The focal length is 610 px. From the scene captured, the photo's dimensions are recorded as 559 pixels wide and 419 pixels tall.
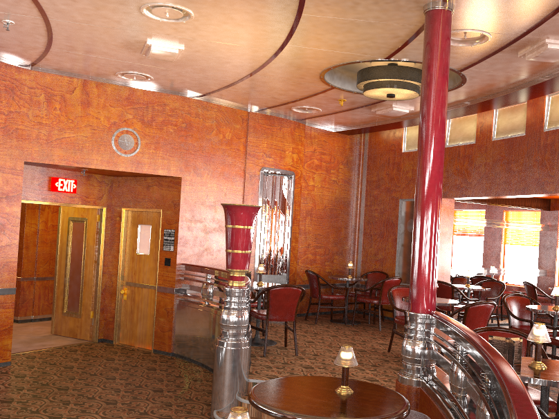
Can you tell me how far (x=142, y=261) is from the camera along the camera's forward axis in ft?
29.2

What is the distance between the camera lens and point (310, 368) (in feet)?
20.7

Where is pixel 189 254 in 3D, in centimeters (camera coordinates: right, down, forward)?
(-125, 63, 857)

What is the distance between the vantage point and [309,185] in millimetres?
10207

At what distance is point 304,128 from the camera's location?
10.1m

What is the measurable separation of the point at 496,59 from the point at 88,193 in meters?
5.77

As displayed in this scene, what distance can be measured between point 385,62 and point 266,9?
2.33m

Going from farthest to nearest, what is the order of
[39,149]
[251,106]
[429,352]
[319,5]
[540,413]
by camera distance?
1. [251,106]
2. [39,149]
3. [319,5]
4. [429,352]
5. [540,413]

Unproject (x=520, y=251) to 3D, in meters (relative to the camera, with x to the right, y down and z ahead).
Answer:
(4.18, 0.73, 10.50)

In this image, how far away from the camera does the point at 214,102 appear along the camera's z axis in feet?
28.9

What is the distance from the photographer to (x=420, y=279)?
4.56m

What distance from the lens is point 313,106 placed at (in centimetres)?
883

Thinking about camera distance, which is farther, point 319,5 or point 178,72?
point 178,72

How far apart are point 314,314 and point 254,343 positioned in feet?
10.0

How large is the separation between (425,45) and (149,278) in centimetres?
554

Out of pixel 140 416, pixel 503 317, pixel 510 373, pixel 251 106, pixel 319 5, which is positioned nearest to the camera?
pixel 510 373

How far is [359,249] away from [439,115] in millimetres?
6559

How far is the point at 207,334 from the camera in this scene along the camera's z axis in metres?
7.78

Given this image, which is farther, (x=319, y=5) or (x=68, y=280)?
(x=68, y=280)

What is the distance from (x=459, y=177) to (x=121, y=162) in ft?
16.0

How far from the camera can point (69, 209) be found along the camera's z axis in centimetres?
944

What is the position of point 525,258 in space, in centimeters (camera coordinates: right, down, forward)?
(429, 86, 1056)
